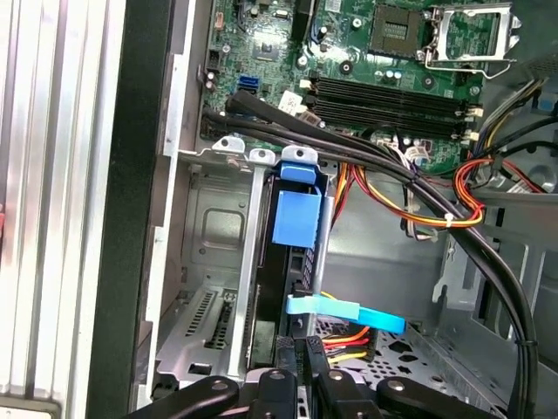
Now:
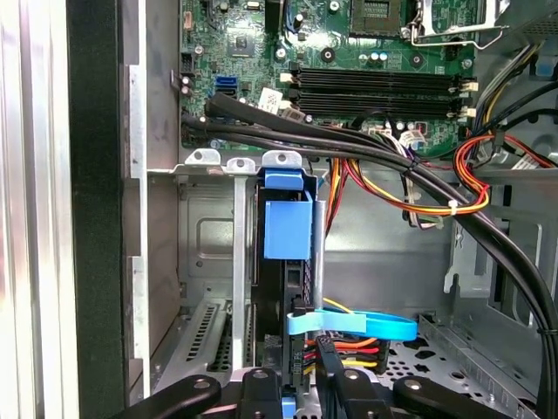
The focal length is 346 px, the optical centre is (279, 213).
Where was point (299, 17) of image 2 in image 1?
[323, 30]
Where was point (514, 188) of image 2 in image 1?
[507, 211]
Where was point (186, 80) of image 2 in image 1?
[211, 76]
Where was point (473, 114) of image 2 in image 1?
[476, 138]
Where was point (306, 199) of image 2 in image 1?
[316, 193]
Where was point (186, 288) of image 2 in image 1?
[186, 273]
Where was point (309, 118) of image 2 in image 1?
[322, 124]
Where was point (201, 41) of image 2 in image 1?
[229, 41]
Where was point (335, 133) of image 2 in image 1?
[346, 139]
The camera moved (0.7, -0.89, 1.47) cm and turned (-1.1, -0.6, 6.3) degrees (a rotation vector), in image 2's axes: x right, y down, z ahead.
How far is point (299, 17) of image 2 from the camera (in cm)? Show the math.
Same point in image 1: (323, 30)
Lens distortion: small
With the camera's turn undone = (323, 30) rotated by (1.1, 0.6, -6.3) degrees = (306, 17)
Parallax in x = 306 - 299 = 7 px, too small to triangulate
Depth ~ 26.8 cm
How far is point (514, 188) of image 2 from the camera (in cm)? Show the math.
Same point in image 1: (507, 211)
Lens distortion: small
With the camera's turn undone = (507, 211) rotated by (1.1, 0.6, -6.3) degrees = (510, 179)
Parallax in y = 179 - 188 = -9 px, too small to triangulate
Depth ~ 24.2 cm
